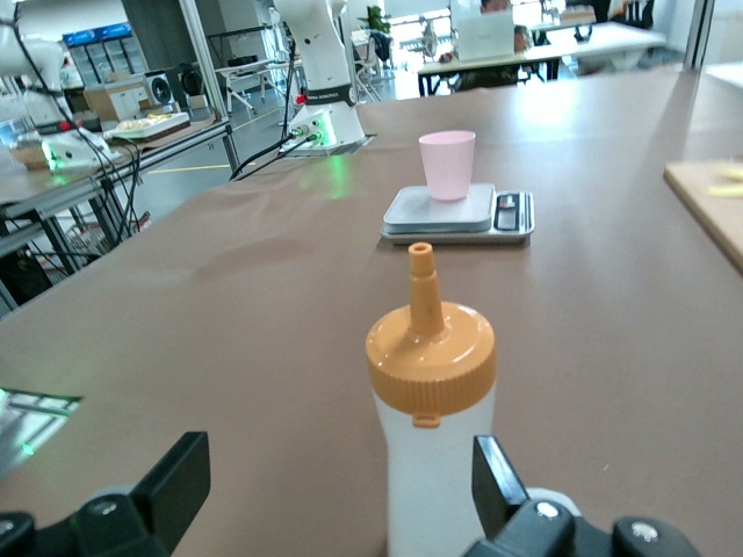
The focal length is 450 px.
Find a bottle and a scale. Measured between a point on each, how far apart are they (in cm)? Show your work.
Bottle: at (430, 348), depth ≈ 17.0 cm
Scale: at (489, 217), depth ≈ 57.7 cm
Offset in the image plane ≈ 16.5 cm
Depth offset = 57.7 - 17.0 = 40.7 cm
Straight-line distance = √(offset in the image plane² + depth offset²) = √(16.5² + 40.7²) = 43.9 cm
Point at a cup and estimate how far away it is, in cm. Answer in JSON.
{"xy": [447, 151], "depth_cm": 58.9}
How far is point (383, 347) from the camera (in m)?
0.175
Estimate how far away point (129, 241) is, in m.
0.778
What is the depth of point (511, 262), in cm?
53.9
